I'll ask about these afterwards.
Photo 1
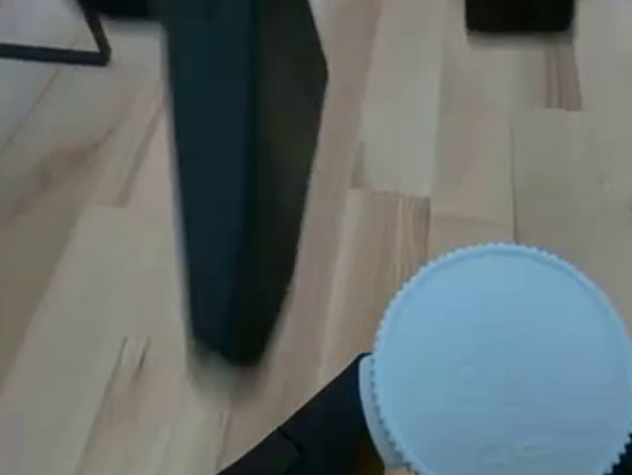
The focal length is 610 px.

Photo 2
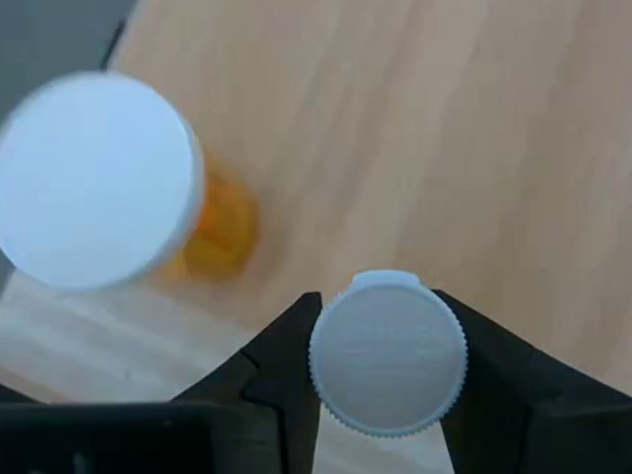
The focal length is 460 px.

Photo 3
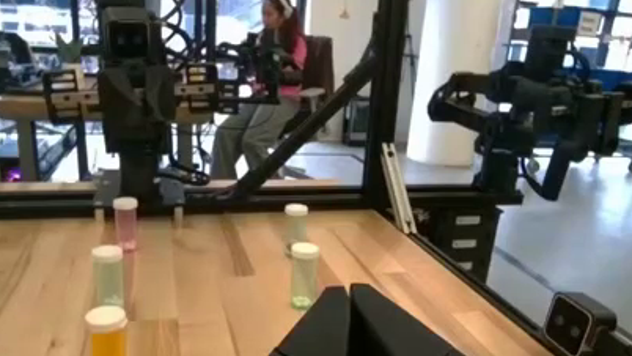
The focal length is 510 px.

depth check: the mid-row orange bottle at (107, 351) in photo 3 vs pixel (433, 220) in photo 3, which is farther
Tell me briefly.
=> I think pixel (433, 220) in photo 3.
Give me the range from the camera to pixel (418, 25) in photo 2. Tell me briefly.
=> Pixel (418, 25) in photo 2 sits about 15.6 centimeters away.
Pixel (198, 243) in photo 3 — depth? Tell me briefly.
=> The depth is 63.9 centimeters.
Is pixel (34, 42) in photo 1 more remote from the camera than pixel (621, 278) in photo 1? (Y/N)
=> Y.
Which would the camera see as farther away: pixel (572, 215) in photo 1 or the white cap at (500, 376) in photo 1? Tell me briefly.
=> Pixel (572, 215) in photo 1 is more distant.
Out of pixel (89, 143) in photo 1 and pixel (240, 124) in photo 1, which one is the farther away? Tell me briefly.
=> Pixel (89, 143) in photo 1 sits farther back.
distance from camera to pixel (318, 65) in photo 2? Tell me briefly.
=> It's about 15.9 centimeters away.
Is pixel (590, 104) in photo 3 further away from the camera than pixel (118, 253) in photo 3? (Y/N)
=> Y.
